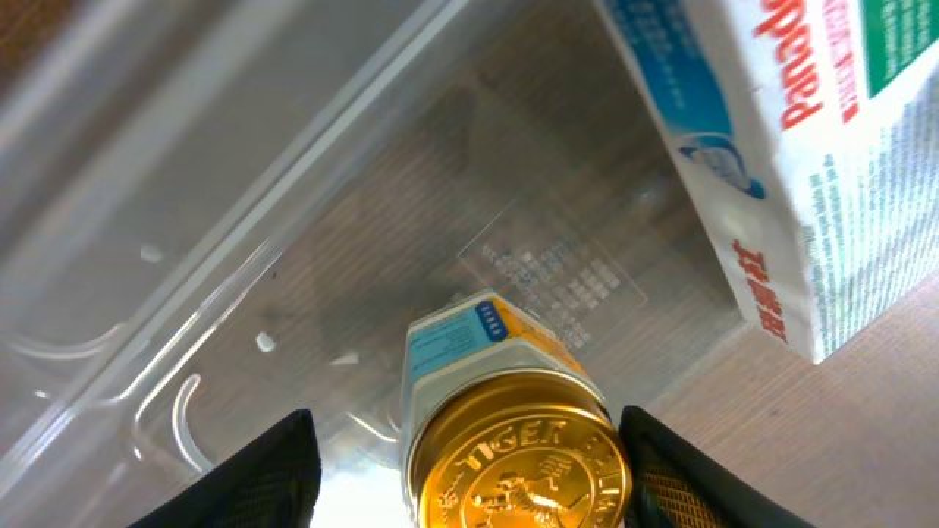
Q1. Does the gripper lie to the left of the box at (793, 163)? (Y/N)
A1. Y

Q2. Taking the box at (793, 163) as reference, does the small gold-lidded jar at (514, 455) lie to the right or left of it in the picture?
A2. left

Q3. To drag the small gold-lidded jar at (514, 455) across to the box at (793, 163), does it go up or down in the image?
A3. up

